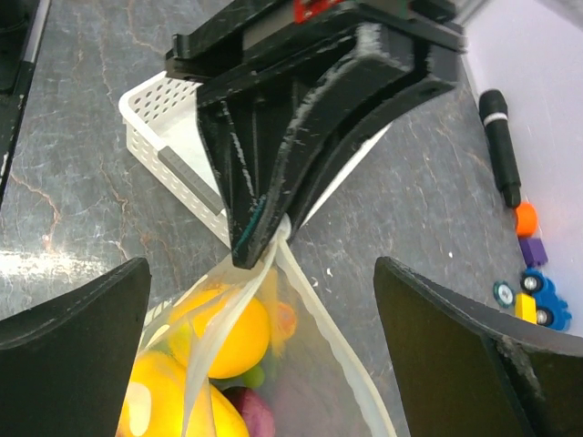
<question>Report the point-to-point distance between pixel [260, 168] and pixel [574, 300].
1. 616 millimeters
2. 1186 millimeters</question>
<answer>1. 616 millimeters</answer>
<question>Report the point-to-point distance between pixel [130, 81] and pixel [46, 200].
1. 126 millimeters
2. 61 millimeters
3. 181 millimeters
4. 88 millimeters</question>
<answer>3. 181 millimeters</answer>
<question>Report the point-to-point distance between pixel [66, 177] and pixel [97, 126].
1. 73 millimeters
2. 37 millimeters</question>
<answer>1. 73 millimeters</answer>
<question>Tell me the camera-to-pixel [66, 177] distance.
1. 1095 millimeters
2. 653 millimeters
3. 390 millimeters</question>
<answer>3. 390 millimeters</answer>
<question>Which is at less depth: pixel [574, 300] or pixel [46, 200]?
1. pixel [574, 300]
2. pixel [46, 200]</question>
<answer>2. pixel [46, 200]</answer>
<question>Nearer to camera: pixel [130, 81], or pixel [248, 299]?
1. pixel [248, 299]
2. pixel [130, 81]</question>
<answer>1. pixel [248, 299]</answer>
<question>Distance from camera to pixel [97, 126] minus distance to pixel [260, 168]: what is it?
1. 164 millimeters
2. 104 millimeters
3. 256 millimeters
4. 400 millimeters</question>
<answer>3. 256 millimeters</answer>
